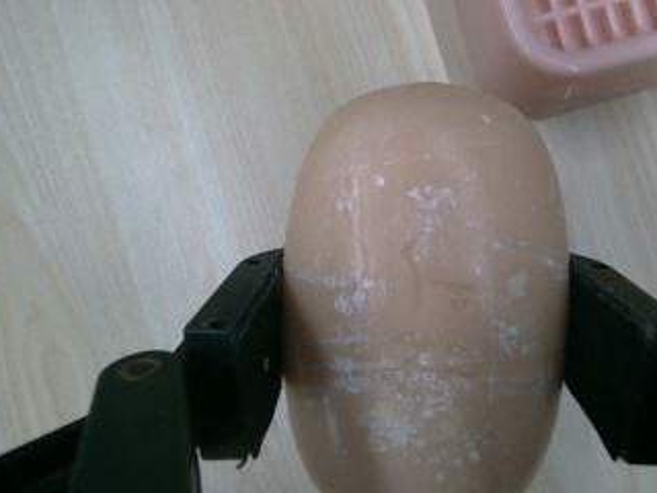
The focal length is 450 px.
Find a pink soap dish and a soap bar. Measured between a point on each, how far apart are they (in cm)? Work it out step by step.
Pink soap dish: at (565, 54), depth ≈ 13.0 cm
Soap bar: at (426, 292), depth ≈ 7.1 cm
Offset across the image ≈ 7.9 cm
Depth offset = 13.0 - 7.1 = 5.9 cm
Straight-line distance = √(offset across the image² + depth offset²) = √(7.9² + 5.9²) = 9.9 cm
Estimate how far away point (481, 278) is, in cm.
7.1
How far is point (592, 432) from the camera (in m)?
0.157
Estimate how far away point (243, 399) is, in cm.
6.8
